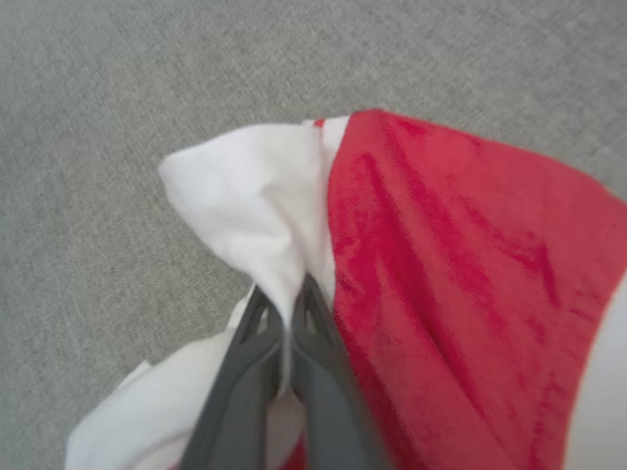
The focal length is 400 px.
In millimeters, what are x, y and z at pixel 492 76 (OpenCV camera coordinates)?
(46, -41, 110)

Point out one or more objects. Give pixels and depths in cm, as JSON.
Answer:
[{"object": "garment", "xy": [468, 232], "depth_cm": 8.7}]

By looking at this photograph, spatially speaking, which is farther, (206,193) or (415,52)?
(415,52)

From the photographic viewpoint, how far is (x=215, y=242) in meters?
0.09

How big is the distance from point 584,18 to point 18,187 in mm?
201

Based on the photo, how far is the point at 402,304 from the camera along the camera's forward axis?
0.09 meters

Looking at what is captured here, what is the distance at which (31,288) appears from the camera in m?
0.14

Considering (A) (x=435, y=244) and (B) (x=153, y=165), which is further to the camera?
(B) (x=153, y=165)

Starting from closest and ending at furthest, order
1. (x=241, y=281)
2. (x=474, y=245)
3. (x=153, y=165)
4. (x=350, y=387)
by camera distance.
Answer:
(x=350, y=387) < (x=474, y=245) < (x=241, y=281) < (x=153, y=165)

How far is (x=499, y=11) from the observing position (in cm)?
11.5

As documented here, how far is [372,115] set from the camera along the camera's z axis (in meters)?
0.10

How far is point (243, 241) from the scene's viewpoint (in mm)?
88

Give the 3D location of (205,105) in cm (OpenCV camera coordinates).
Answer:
(-3.7, -4.4, 13.4)

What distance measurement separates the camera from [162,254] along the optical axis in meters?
0.12

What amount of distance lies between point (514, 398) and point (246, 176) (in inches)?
2.71

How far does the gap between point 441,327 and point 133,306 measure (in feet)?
0.30

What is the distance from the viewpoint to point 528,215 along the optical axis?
0.09 m

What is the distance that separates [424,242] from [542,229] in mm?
22
